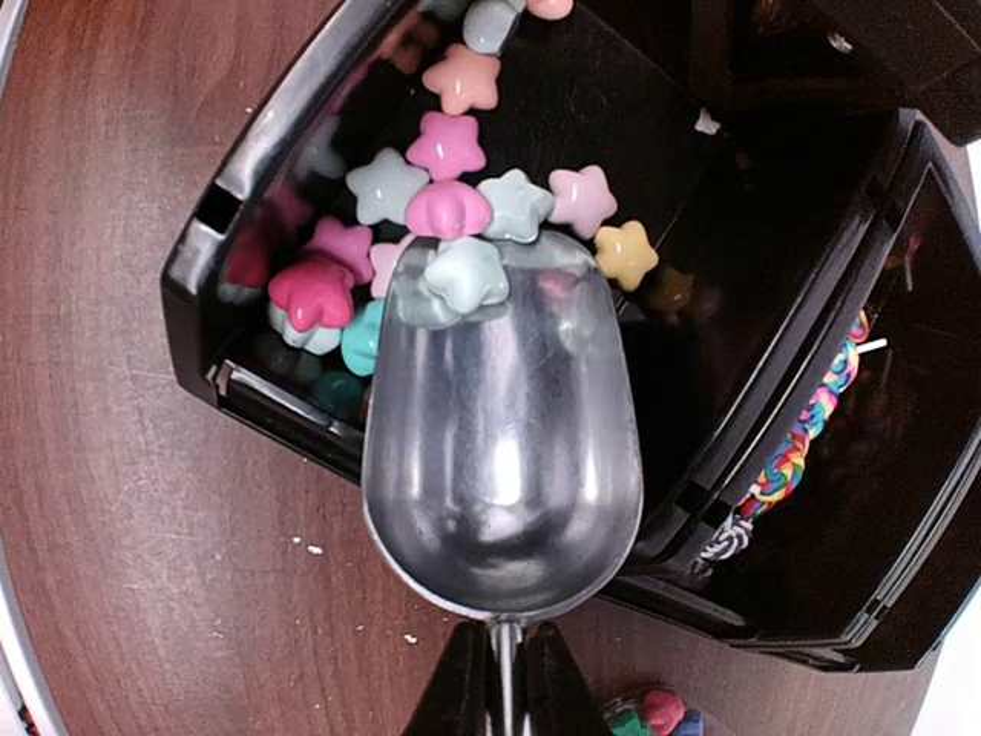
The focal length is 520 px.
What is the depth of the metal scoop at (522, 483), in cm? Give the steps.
True span ≈ 5.5 cm
Edge pixels: (363, 493), (640, 476)
Apparent span = √((640 − 363)² + (493 − 476)²) = 278 px
Depth = focal length × true span ÷ apparent span = 520 × 5.5 ÷ 278 = 10.3 cm
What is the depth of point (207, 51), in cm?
14.1
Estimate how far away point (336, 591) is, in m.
0.165
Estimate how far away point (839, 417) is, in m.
0.203
